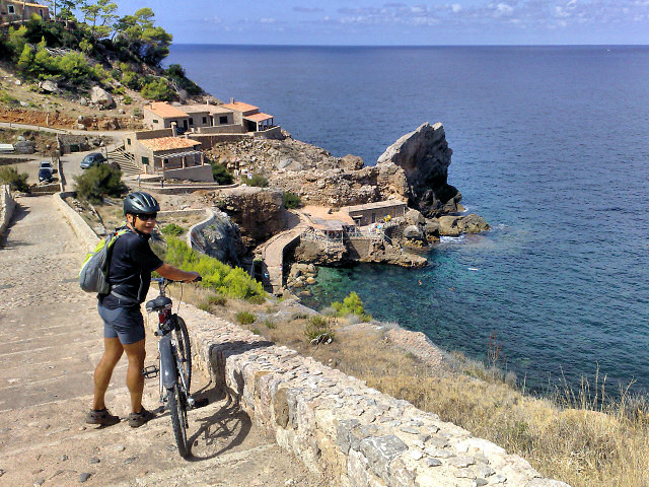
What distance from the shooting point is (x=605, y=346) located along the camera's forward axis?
26000 millimetres

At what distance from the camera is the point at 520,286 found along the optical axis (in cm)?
3366

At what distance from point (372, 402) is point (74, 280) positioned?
996cm

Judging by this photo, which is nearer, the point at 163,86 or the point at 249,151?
the point at 249,151

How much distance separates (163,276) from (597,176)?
216ft

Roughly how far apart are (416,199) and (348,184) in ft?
26.4

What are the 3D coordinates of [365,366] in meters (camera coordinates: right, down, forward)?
(0.73, 2.19, 9.95)

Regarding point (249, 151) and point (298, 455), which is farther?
point (249, 151)

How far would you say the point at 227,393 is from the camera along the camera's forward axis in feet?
21.4

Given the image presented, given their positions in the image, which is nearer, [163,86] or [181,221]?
[181,221]

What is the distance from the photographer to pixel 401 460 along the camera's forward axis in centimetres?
406

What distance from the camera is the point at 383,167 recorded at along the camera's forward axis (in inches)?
1946

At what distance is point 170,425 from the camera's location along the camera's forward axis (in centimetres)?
580

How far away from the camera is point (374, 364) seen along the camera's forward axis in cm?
1088

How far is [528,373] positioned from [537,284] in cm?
1223

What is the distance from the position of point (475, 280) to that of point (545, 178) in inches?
1325

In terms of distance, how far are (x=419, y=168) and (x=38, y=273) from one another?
4536cm

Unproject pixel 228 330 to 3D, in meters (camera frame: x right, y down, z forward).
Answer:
(-1.30, 1.18, 7.63)

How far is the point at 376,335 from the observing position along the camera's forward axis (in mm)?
15352

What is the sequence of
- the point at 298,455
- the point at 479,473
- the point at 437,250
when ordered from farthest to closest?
1. the point at 437,250
2. the point at 298,455
3. the point at 479,473

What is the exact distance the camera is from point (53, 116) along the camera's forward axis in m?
50.2

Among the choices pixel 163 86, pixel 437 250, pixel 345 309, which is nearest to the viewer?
pixel 345 309

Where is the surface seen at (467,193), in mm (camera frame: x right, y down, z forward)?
(14779, -5170, 57719)
